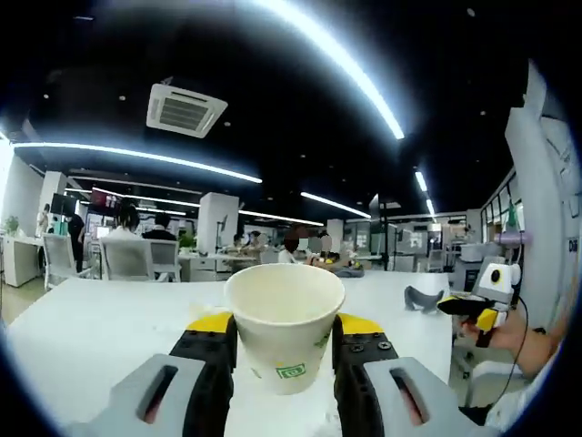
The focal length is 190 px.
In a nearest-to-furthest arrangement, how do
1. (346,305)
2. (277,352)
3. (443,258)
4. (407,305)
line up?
(277,352) < (407,305) < (346,305) < (443,258)

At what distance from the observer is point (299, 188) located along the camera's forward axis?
15.511 feet

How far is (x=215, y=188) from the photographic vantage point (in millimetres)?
4949

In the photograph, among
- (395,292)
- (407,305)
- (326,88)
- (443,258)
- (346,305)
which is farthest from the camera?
(443,258)

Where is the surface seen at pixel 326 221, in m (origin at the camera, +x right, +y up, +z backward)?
(1.083, 0.161, -5.423)

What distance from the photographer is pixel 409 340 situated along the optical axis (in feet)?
1.212

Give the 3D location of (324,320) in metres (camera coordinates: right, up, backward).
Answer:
(0.017, -0.044, -0.083)

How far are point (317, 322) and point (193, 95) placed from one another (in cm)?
225.5

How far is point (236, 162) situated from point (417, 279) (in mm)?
3455

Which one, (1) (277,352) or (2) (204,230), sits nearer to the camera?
(1) (277,352)

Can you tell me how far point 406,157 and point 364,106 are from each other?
1566mm

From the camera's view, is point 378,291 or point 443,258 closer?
point 378,291

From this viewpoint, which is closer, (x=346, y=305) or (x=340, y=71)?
(x=346, y=305)

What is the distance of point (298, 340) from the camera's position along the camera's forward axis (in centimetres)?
8.1

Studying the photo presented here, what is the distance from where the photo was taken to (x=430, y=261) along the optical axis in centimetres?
389.4

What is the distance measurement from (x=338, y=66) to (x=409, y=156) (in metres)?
2.247

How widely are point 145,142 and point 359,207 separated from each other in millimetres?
5552

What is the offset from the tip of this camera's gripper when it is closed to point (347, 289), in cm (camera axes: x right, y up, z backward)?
(33.8, -30.5, -89.8)

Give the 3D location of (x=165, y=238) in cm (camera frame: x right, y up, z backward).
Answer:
(-141.9, -13.4, -190.2)

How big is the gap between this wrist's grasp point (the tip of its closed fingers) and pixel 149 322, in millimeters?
531

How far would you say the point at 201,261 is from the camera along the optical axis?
8.201 feet

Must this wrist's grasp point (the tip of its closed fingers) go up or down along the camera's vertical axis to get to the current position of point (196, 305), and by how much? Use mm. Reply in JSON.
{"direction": "down", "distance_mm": 140}

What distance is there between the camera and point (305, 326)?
7.8 cm

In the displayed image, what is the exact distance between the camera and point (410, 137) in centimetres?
231.4

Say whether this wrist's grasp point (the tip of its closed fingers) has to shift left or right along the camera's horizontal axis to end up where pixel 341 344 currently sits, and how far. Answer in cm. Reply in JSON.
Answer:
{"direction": "right", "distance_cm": 2.7}

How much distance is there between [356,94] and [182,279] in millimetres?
3283

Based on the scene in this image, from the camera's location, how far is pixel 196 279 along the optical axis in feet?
7.880
